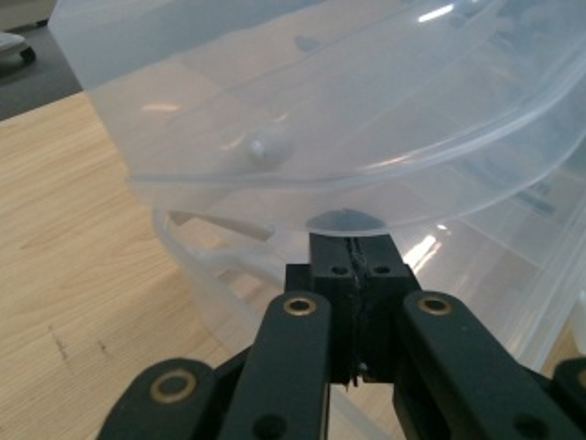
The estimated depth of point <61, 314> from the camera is 274mm.
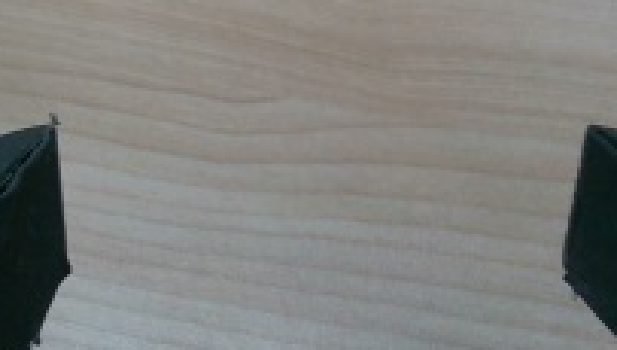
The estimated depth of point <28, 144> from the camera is 87mm.
